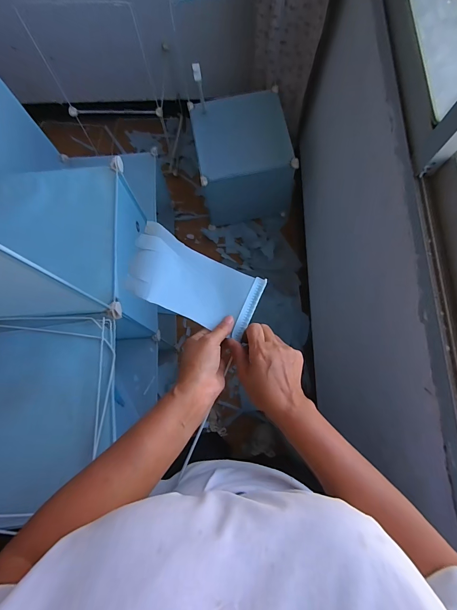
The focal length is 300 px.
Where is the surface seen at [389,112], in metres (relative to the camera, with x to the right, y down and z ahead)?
(0.328, -0.391, 0.613)

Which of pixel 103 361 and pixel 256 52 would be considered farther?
pixel 256 52

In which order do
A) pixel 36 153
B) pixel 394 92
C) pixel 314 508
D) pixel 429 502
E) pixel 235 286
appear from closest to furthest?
1. pixel 314 508
2. pixel 235 286
3. pixel 429 502
4. pixel 394 92
5. pixel 36 153

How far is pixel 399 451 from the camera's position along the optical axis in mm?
593

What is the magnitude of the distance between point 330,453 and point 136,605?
9.29 inches

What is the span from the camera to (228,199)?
4.209 feet

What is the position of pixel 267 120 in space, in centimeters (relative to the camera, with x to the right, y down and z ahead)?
(15.1, -71.9, 117.5)

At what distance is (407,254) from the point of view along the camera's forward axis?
1.818 feet

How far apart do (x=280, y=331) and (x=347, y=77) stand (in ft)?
2.944

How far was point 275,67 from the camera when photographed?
113.2 cm

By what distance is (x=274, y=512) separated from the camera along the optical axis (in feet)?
0.715

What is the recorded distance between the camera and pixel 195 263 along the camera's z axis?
411mm

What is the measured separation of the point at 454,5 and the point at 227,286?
0.849 metres

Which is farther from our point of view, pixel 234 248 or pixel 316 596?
pixel 234 248

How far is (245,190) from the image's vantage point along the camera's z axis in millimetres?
1278

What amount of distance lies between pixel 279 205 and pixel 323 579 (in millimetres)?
1404

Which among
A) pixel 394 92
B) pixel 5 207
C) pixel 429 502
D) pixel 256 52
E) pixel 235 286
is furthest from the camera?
pixel 256 52

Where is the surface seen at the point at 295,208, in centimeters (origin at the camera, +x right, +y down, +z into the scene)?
(31.4, -45.4, 142.2)

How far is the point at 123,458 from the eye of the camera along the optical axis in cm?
30.8

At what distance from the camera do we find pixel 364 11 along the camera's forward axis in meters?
0.715

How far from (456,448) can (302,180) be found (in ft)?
4.012

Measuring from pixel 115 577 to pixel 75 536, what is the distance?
0.057 metres

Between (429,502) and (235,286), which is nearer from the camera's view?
(235,286)
